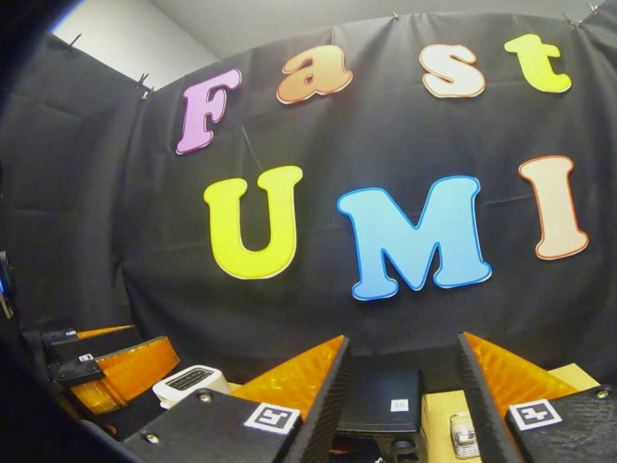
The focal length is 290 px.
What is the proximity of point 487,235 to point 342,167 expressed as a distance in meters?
0.384

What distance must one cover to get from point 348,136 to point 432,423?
2.613 ft

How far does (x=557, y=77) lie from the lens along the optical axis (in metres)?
0.442

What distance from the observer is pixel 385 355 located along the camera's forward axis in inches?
23.09

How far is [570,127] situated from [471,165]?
13.11 inches

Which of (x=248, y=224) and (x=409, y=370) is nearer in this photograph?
(x=409, y=370)

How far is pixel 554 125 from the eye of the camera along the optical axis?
45.6cm

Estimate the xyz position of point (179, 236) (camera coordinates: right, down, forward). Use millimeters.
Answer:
(-408, 22, 810)

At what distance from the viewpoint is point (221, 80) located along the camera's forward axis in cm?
82.7

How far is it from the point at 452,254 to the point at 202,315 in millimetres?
711

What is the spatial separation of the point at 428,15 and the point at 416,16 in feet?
0.151

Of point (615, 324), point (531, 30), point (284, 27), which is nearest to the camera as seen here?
point (615, 324)

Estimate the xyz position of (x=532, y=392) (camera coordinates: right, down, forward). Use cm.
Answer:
(6.6, 6.3, 5.5)

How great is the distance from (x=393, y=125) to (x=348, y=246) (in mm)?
347

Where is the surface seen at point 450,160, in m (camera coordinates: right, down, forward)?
(0.316, -0.185, 0.562)

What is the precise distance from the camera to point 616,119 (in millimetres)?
345

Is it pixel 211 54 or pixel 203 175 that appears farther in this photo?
pixel 211 54

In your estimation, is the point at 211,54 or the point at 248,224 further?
the point at 211,54

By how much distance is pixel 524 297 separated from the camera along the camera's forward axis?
1.570 ft

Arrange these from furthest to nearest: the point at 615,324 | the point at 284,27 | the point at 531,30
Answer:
the point at 284,27 → the point at 531,30 → the point at 615,324

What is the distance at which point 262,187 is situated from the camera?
722mm

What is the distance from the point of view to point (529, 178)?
486 mm

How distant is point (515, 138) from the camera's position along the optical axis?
19.78 inches
